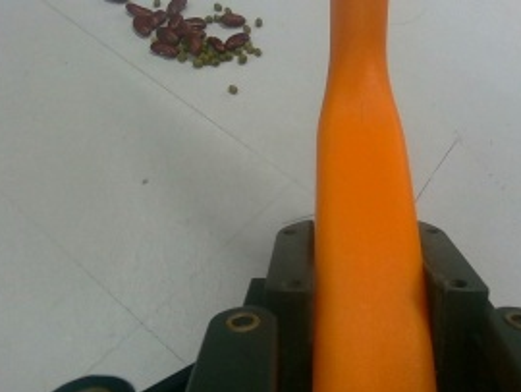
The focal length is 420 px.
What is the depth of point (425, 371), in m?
0.07
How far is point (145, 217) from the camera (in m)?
0.18
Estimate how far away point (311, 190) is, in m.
0.20
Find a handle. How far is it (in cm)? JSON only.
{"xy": [359, 145], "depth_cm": 10.9}
